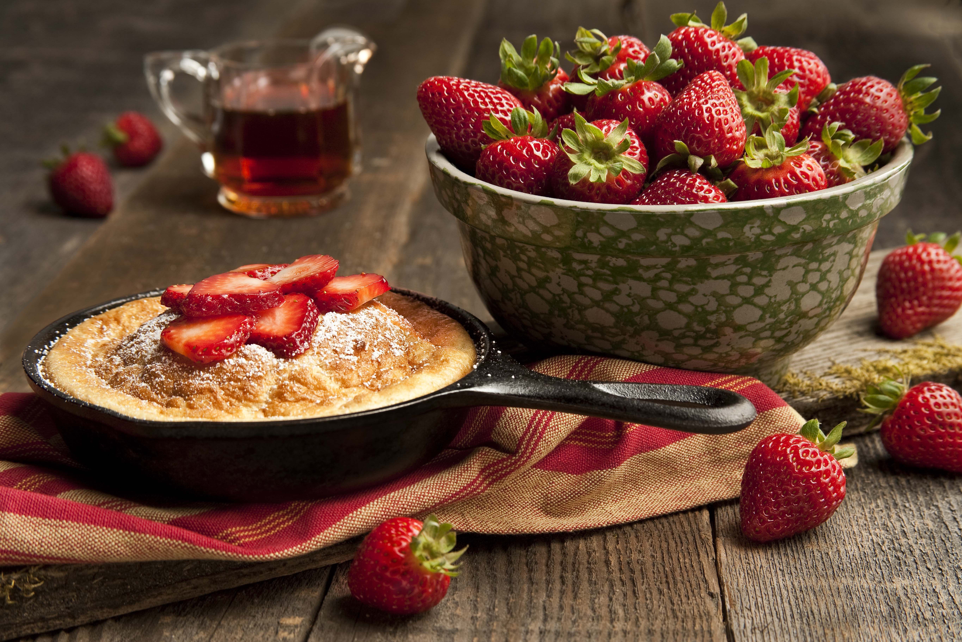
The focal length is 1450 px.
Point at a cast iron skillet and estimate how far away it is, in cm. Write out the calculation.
Pixel: (352, 434)
Edge pixels: (69, 446), (750, 405)
Span in the image = √((750 - 69)² + (446 - 405)²) = 682 px
Real span ≈ 23.6 cm
Depth = focal length × real span / span in the image = 1450 × 23.6 / 682 = 50.2 cm
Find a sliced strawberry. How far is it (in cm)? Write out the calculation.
Pixel: (231, 296)
Edge pixels: (184, 299), (280, 292)
Span in the image = √((280 - 184)² + (299 - 292)²) = 96 px
Real span ≈ 3.5 cm
Depth = focal length × real span / span in the image = 1450 × 3.5 / 96 = 52.9 cm
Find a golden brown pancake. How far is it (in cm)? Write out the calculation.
Pixel: (254, 374)
Edge pixels: (46, 374), (473, 358)
Span in the image = √((473 - 46)² + (374 - 358)²) = 427 px
Real span ≈ 15.4 cm
Depth = focal length × real span / span in the image = 1450 × 15.4 / 427 = 52.3 cm
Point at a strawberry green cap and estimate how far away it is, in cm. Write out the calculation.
Pixel: (597, 151)
Edge pixels: (565, 143), (644, 166)
Span in the image = √((644 - 565)² + (166 - 143)²) = 82 px
Real span ≈ 3.0 cm
Depth = focal length × real span / span in the image = 1450 × 3.0 / 82 = 53.0 cm
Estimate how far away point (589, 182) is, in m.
0.539
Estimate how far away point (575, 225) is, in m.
0.543
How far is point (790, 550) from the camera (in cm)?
53.0
